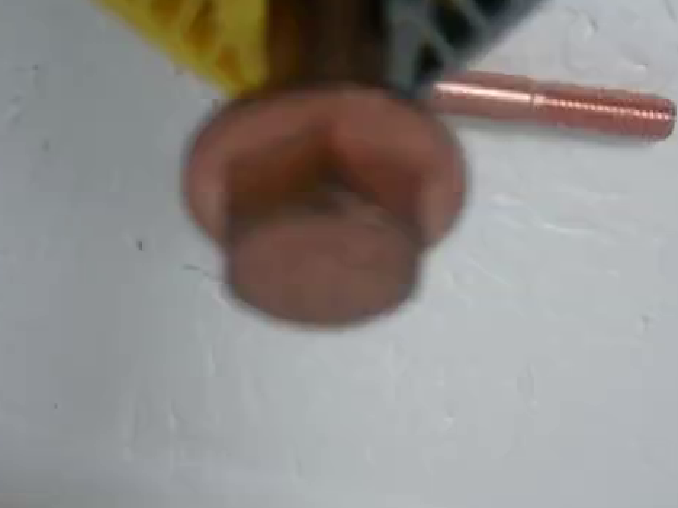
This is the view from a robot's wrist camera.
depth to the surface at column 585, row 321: 20 cm
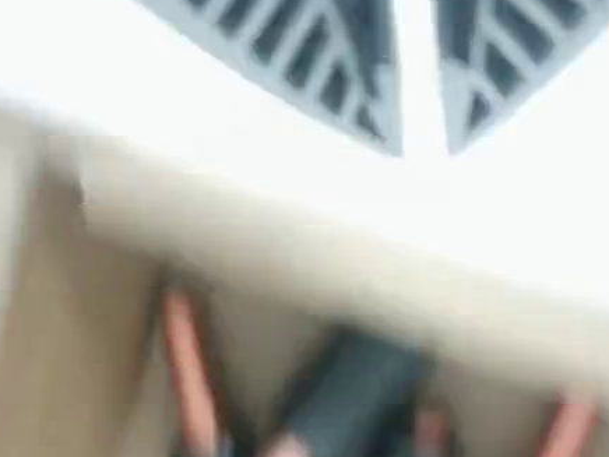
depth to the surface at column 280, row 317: 22 cm
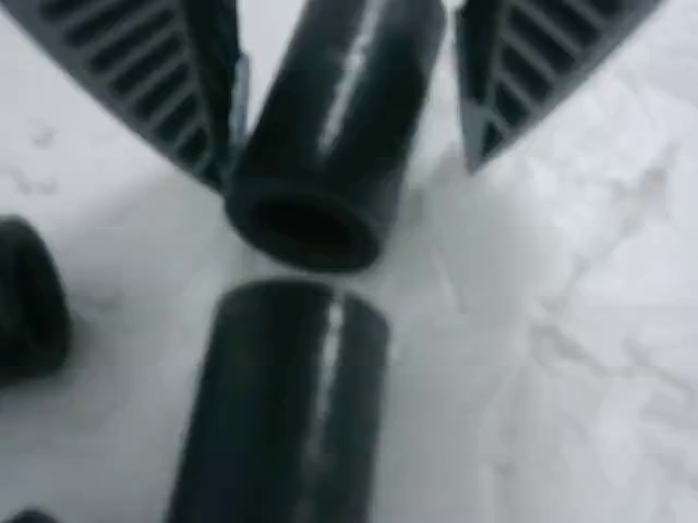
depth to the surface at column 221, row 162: 13 cm
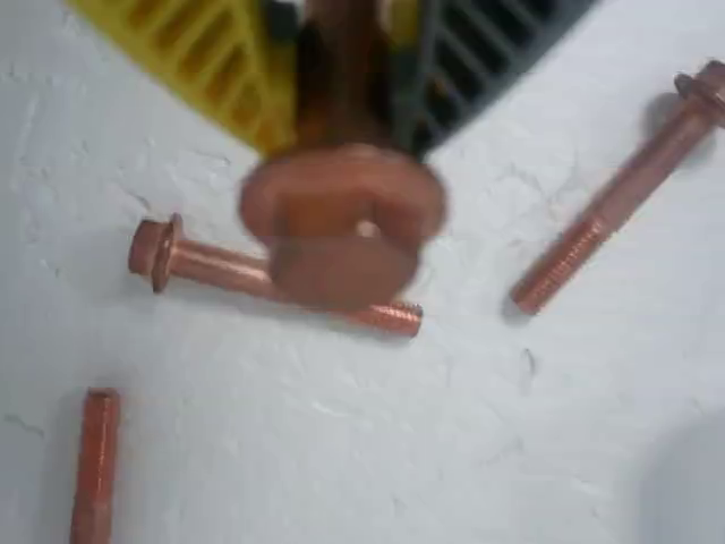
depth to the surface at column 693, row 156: 27 cm
